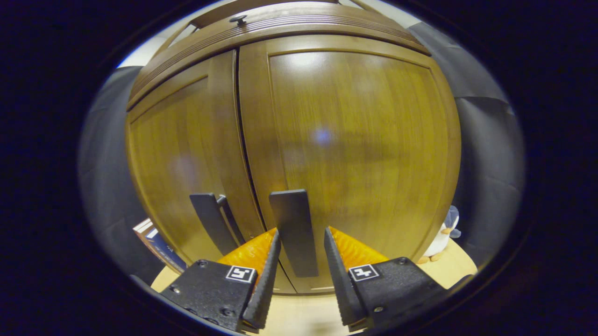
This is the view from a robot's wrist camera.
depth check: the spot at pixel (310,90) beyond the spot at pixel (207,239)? No.
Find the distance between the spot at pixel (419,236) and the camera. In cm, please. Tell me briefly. Depth: 17.6cm.
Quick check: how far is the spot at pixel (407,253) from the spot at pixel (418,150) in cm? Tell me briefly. Estimated: 23.1cm.
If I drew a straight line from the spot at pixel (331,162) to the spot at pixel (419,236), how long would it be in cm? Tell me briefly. Roughly 22.9cm in a straight line.
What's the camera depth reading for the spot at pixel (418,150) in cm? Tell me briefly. Somewhere near 12.9cm.
